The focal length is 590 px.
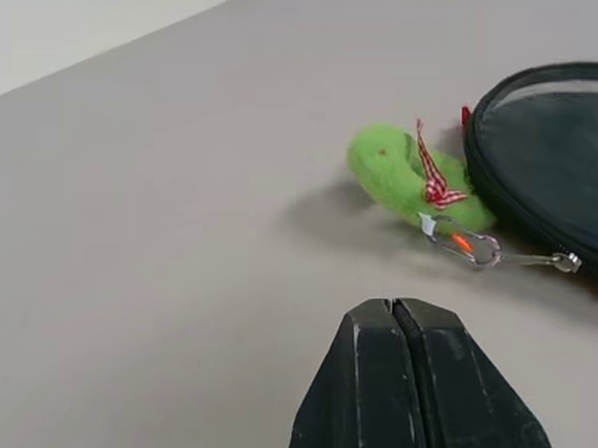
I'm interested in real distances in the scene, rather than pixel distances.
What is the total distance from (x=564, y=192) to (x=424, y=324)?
187mm

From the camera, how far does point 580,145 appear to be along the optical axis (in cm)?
25.1

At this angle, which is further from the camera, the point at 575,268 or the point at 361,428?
the point at 575,268

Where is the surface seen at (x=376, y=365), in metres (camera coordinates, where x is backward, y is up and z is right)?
(-0.069, -0.017, 0.009)

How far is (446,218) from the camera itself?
0.239m

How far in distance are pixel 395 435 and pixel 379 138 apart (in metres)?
0.210

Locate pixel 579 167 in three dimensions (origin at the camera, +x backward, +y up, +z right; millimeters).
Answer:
(-239, 24, 117)

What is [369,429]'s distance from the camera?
0.199 feet

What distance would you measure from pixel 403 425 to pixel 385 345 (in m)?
0.013

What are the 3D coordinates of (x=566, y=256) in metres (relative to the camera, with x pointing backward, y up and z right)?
(-0.219, -0.012, 0.103)

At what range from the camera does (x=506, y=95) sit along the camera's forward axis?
0.921 ft

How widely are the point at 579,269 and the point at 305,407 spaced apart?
185mm

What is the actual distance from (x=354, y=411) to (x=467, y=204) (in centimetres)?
19.5

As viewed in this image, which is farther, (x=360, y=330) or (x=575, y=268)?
(x=575, y=268)

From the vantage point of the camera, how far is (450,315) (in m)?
0.080

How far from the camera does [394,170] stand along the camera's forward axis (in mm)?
247

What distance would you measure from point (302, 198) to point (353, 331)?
0.203 metres

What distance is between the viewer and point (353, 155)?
10.04 inches

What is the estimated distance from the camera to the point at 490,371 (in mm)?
69

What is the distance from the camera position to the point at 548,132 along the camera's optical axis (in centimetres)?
25.7
